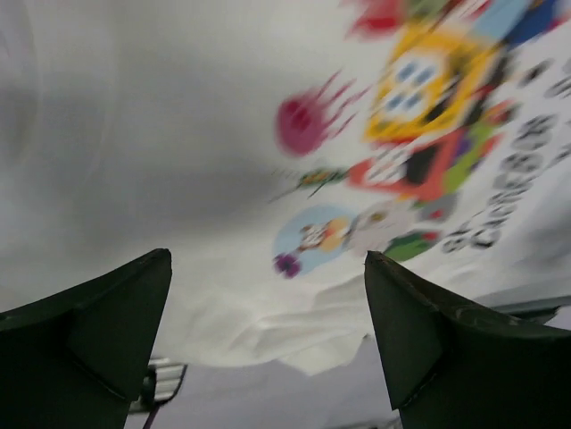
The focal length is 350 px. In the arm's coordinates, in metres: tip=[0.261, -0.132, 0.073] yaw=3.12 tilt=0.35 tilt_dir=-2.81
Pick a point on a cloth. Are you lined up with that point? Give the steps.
Cloth: at (268, 140)
Where the gripper would land: (234, 176)
Offset right in the picture: about 0.020 m
Offset up in the picture: about 0.019 m
Picture right, in the arm's axes = (cos(yaw), sin(yaw)) = (cos(3.12), sin(3.12)) = (-1.000, 0.022)
Picture up, in the arm's axes = (-sin(yaw), cos(yaw)) = (-0.022, -1.000)
Move = offset right * picture right + offset up * picture up = 0.020 * (-1.000, 0.022) + 0.019 * (-0.022, -1.000) = (-0.020, -0.019) m
New position = tip + move = (0.261, -0.132) + (-0.020, -0.019) = (0.241, -0.151) m
Distance to move = sqrt((-0.020)^2 + (-0.019)^2) = 0.028 m
Lined up (within 0.02 m)? 0.028 >= 0.02, so no
